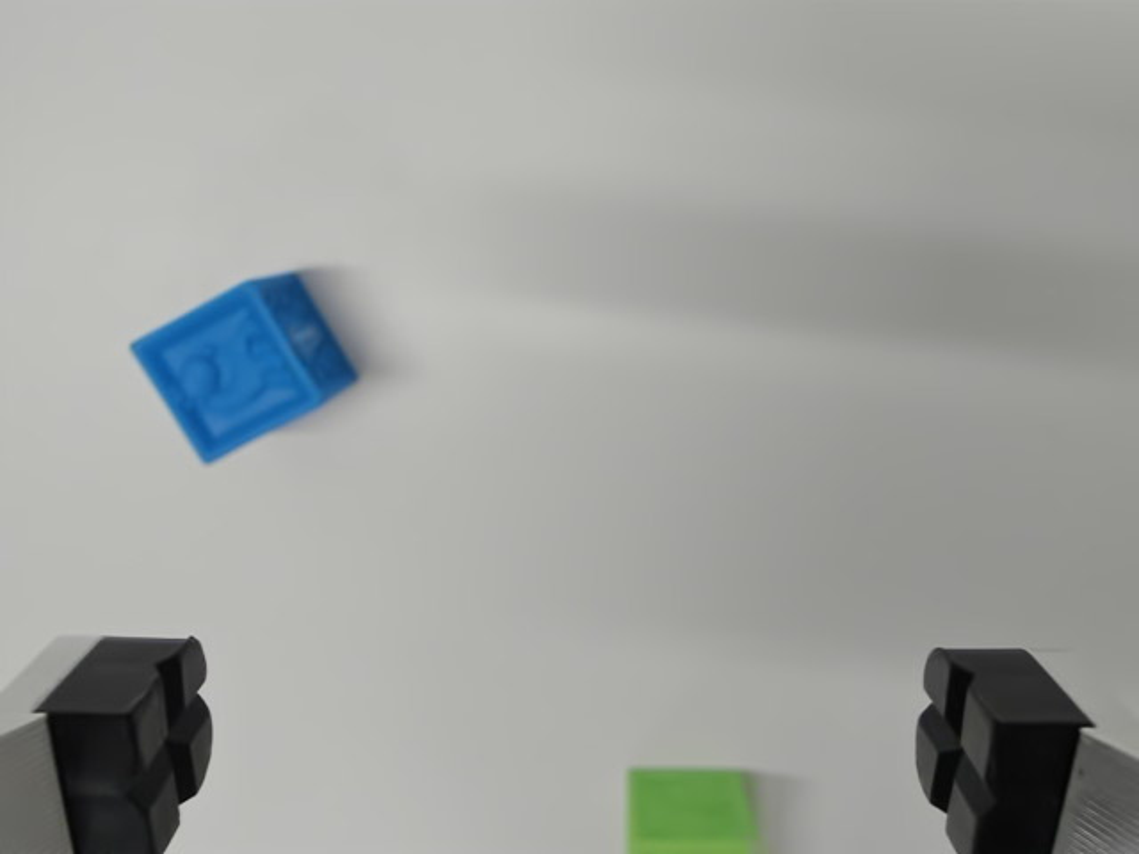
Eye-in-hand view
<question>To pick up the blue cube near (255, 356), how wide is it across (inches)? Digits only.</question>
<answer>2.8</answer>
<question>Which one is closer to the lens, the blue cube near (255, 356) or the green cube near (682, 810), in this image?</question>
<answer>blue cube</answer>
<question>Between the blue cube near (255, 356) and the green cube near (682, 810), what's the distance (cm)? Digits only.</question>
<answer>26.8</answer>
